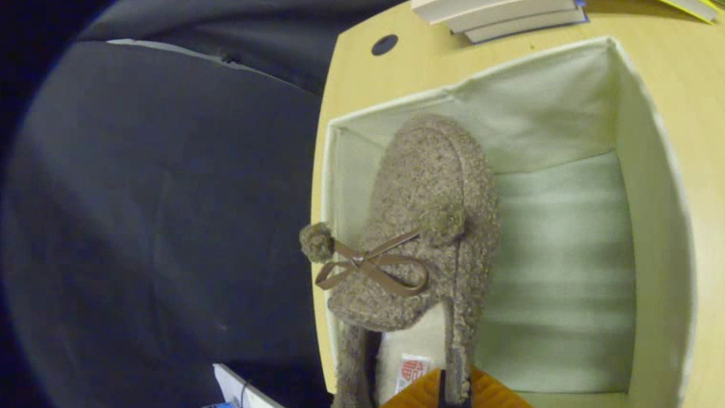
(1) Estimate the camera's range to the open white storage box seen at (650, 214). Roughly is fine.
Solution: 13 cm
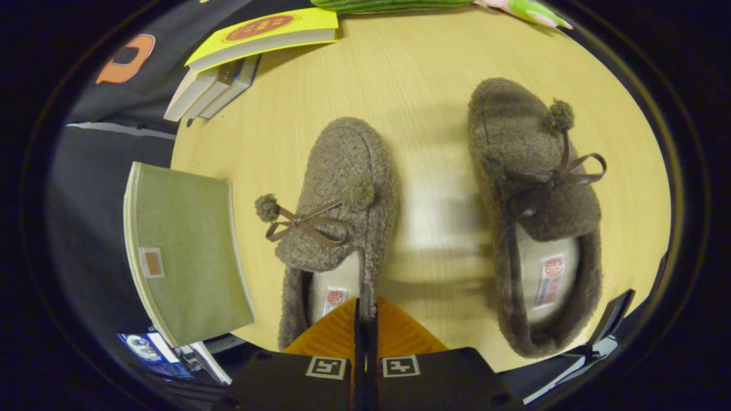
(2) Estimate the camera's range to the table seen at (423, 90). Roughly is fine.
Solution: 20 cm
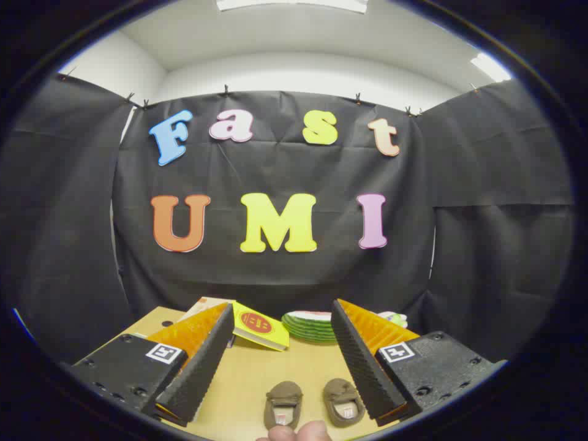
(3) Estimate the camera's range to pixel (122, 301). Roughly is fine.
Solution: 78 cm
